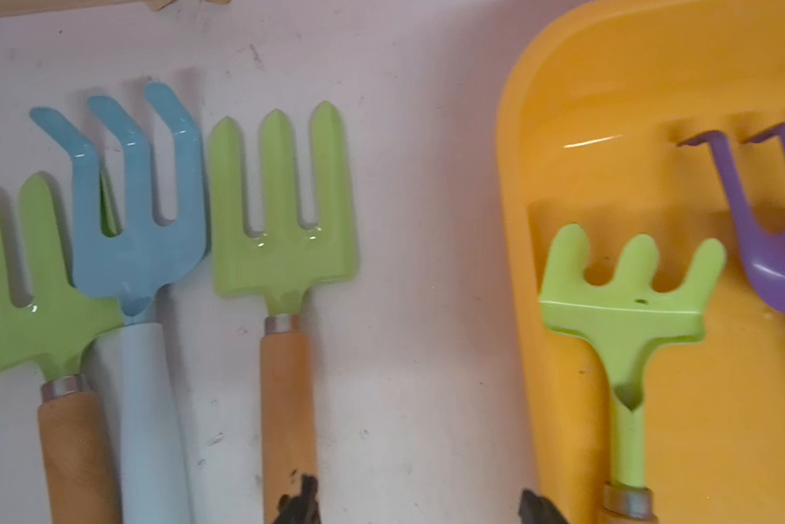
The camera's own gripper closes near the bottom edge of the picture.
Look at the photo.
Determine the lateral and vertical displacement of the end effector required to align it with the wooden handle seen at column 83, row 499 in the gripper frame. Left 137mm, down 75mm.
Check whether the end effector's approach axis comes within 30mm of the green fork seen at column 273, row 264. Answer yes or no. No.
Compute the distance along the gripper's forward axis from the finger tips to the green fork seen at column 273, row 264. About 131mm.
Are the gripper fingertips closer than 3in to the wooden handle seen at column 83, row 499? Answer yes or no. No.
